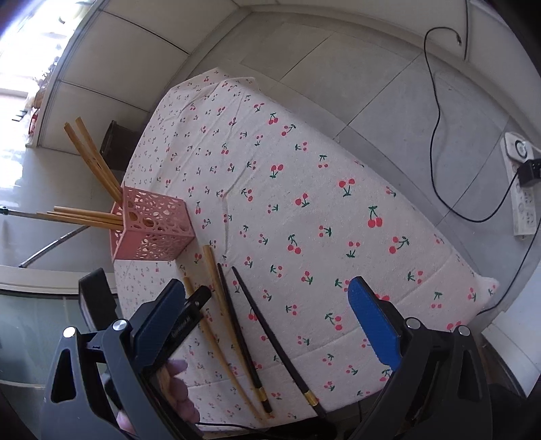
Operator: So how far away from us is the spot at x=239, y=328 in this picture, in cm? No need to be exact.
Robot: 21 cm
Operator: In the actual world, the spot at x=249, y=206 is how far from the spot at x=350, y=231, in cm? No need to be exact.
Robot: 11 cm
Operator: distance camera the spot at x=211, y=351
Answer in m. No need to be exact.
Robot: 0.24 m
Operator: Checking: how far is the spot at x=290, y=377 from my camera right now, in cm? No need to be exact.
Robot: 17 cm
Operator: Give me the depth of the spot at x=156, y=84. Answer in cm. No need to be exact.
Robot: 83 cm
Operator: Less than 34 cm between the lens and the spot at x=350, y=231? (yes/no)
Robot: yes
